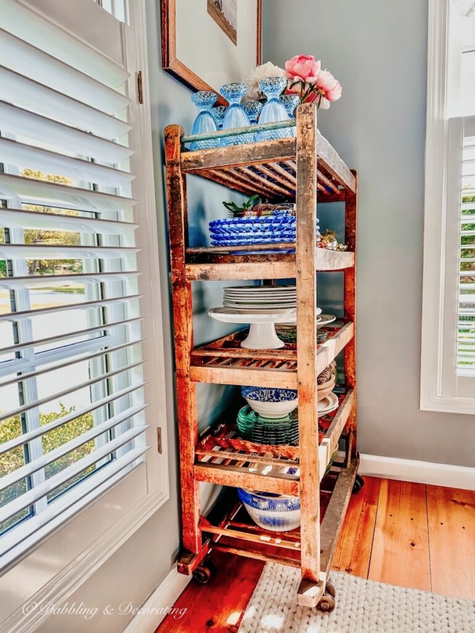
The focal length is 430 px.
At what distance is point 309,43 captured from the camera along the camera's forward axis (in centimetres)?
180

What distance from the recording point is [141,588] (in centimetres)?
108

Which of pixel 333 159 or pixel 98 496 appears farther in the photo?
pixel 333 159

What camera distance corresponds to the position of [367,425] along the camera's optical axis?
1889mm

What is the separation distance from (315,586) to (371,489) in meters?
0.79

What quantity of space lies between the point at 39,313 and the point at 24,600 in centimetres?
50

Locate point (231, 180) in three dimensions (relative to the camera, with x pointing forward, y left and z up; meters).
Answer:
(1.42, 0.02, 0.45)

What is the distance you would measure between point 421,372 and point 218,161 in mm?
1240

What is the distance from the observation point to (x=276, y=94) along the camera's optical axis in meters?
1.10

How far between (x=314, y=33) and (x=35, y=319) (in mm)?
1691

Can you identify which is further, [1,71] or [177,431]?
[177,431]

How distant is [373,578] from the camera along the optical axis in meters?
1.30

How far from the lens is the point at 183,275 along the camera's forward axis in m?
1.14

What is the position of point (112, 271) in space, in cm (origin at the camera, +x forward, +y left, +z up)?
(98, 29, 10)

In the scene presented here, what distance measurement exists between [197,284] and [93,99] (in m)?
0.63

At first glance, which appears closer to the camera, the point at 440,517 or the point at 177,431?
the point at 177,431

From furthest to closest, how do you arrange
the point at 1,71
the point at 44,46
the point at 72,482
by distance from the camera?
the point at 72,482, the point at 44,46, the point at 1,71

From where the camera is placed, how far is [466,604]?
1.19 meters

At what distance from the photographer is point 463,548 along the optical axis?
55.9 inches

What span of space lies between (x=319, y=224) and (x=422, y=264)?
1.50 ft

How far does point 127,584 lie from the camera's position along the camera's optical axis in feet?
3.37

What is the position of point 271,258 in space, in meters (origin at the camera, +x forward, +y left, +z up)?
(1.07, -0.09, 0.14)

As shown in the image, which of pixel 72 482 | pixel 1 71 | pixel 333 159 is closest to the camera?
pixel 1 71
